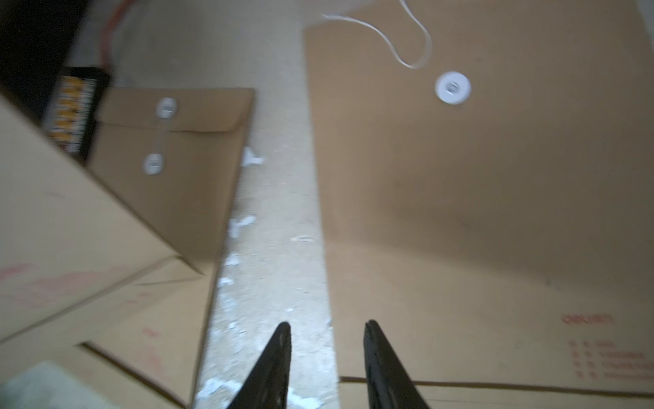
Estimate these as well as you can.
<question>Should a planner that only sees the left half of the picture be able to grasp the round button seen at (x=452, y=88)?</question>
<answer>no</answer>
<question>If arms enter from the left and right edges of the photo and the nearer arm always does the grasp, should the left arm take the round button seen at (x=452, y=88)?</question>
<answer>no</answer>
